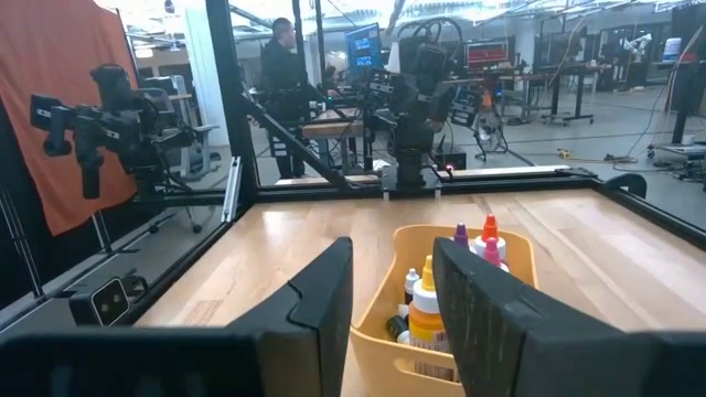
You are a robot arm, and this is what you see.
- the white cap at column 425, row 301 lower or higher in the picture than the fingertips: lower
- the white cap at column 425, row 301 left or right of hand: right
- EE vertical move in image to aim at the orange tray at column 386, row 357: down
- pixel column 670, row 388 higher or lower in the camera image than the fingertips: lower
